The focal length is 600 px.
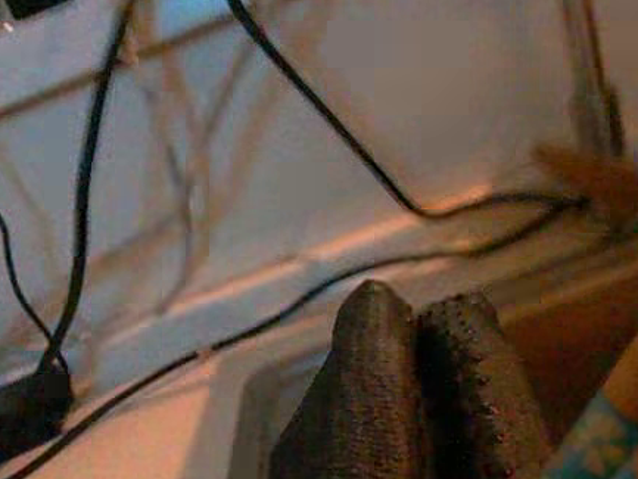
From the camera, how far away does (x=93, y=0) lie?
1.136 feet

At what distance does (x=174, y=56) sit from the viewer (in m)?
0.354

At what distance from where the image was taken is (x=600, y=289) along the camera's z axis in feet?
1.093

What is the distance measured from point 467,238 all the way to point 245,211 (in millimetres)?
151

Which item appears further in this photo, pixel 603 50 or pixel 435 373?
pixel 603 50

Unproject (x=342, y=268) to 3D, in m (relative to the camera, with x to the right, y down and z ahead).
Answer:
(0.017, 0.021, 0.419)

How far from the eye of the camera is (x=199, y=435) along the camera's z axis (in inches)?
13.50

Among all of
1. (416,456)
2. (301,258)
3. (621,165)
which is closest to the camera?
(416,456)

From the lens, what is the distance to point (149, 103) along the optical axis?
365 millimetres

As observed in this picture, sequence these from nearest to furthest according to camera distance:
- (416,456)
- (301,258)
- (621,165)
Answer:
1. (416,456)
2. (621,165)
3. (301,258)

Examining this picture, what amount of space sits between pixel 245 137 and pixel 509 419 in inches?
13.10

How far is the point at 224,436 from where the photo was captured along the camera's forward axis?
1.089ft

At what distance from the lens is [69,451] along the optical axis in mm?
383

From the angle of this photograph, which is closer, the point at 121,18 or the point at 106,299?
the point at 121,18

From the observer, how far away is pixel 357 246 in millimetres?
417

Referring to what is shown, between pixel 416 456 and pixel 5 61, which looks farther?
pixel 5 61

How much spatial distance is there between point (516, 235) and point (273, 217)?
0.542ft

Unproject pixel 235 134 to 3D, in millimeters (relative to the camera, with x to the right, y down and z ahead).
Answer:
(-51, -63, 377)

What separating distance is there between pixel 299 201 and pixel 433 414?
1.104ft

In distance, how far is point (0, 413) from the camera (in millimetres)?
406

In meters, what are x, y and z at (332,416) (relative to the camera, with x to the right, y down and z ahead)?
(0.001, 0.019, 0.062)

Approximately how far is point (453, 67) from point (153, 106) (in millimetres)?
180

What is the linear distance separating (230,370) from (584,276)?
0.229m
